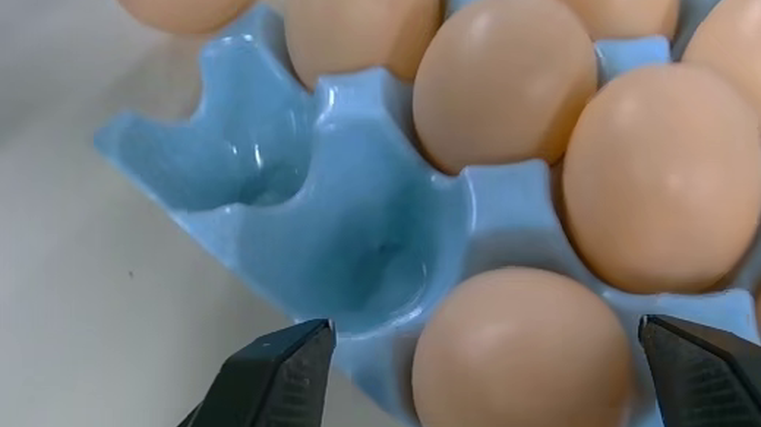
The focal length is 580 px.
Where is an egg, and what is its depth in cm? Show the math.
Position in the image: (521, 363)
Endpoints: (413, 382), (631, 382)
Span in pixels = 631 - 413 = 218 px
Physical span: about 3.6 cm
Depth = focal length * physical span / span in pixels = 580 * 3.6 / 218 = 9.6 cm
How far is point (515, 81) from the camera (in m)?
0.11
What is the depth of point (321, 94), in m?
0.13
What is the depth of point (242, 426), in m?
0.07
